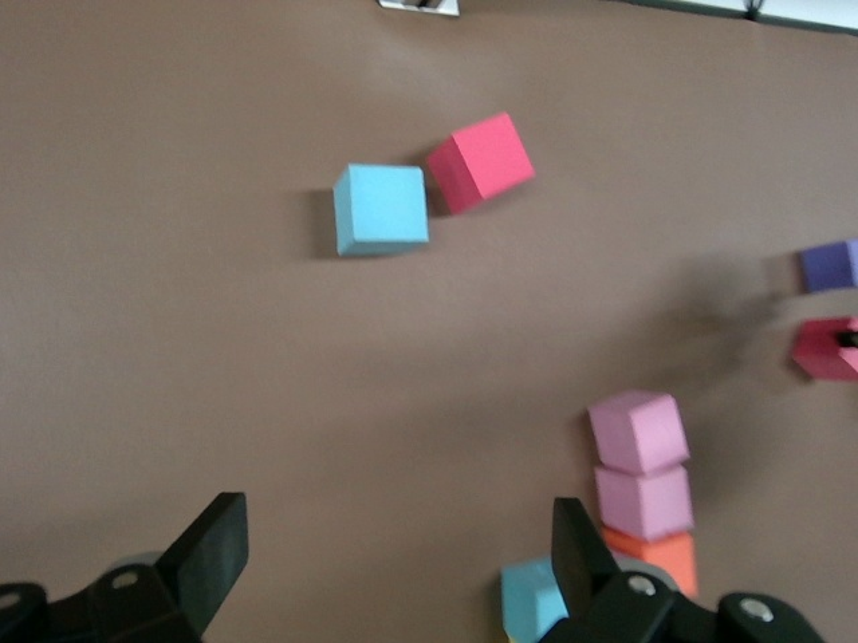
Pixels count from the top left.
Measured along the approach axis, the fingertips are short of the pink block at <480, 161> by 29.4 centimeters.
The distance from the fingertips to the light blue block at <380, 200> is 29.1 centimeters.
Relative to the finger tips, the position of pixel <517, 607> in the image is lower.
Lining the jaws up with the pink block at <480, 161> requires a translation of 5.0 centimeters to the right and 17.8 centimeters up.
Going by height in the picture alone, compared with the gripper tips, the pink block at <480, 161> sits higher.
